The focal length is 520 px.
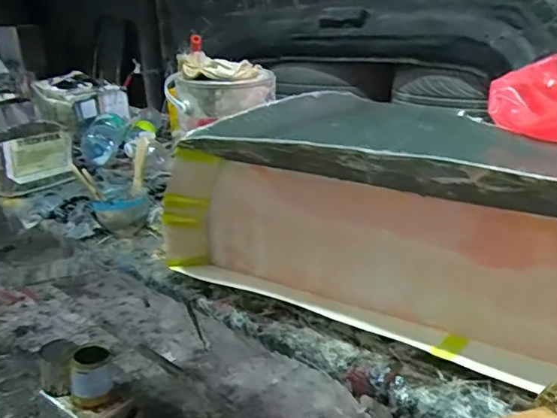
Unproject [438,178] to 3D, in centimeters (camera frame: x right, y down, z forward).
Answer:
(13.2, -2.5, 43.6)

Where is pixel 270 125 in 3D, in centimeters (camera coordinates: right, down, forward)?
(-1.1, -10.8, 67.3)

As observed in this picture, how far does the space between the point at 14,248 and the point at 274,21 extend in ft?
4.416

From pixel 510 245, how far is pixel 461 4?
59.87 inches

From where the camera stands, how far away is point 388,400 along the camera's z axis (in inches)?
17.92

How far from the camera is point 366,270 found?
0.538 m

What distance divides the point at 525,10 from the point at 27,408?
1.765 m

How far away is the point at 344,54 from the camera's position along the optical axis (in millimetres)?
1932

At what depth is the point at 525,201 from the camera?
0.408 meters

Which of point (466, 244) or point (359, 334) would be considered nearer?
point (466, 244)

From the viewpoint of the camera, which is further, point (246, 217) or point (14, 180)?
point (14, 180)

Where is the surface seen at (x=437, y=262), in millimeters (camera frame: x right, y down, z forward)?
(147, 50, 491)

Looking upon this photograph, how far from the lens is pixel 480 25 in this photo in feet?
5.216

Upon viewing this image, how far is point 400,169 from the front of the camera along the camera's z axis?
44.9 cm

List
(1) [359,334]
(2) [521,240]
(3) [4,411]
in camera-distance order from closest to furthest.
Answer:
1. (2) [521,240]
2. (1) [359,334]
3. (3) [4,411]

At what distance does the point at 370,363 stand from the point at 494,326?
119 millimetres

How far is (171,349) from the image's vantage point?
1631 millimetres

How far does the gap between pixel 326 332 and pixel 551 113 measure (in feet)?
1.061

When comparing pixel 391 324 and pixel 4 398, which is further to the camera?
pixel 4 398

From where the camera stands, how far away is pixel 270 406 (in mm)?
1428

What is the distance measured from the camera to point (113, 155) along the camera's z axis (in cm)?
111.1

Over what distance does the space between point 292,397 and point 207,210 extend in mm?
990

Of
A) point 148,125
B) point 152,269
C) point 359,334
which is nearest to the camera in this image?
point 359,334
